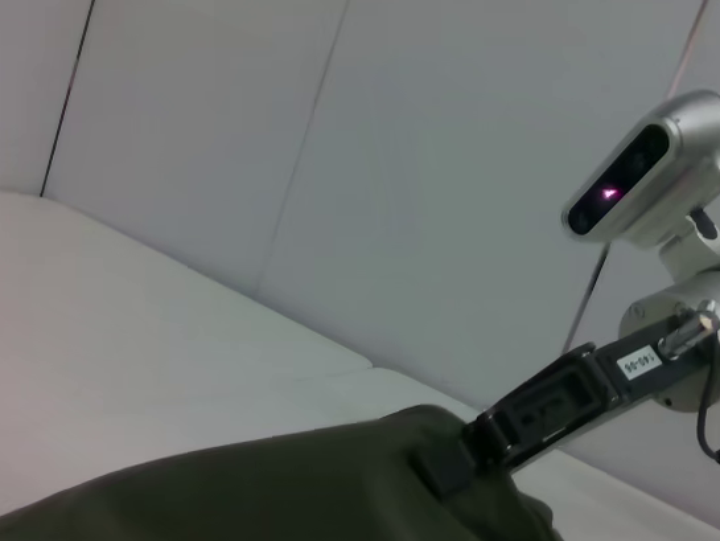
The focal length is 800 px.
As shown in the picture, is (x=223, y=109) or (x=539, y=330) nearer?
(x=539, y=330)

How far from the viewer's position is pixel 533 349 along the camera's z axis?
868 mm

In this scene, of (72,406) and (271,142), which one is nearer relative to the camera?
(72,406)

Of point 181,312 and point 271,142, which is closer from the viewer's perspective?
point 181,312

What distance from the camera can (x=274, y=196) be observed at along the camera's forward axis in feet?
3.368

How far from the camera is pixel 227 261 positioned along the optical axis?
105.9 cm

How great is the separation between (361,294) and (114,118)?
0.456 meters

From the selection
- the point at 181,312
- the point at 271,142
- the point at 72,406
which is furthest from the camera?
the point at 271,142

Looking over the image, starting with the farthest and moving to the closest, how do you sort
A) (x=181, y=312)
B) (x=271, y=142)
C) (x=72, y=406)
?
1. (x=271, y=142)
2. (x=181, y=312)
3. (x=72, y=406)

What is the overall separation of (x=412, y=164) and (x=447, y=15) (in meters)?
0.170

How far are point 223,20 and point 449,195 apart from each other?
0.394 m

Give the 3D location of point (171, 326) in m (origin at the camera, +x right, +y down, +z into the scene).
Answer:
(-0.187, 0.055, 0.796)

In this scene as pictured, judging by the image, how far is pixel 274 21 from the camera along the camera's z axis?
3.365 feet

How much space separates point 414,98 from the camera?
0.939 metres

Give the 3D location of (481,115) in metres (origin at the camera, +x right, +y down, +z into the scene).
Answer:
(0.135, -0.172, 0.901)

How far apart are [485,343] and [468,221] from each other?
0.137 meters

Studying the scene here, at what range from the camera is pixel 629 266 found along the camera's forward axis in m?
0.826

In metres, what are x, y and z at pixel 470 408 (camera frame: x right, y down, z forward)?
(0.122, 0.151, 0.883)

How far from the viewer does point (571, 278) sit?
85.2 cm

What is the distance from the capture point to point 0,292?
717mm

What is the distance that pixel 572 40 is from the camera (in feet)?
2.810

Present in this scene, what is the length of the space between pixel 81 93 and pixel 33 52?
8.7 centimetres

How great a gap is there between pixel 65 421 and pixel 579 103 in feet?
1.971
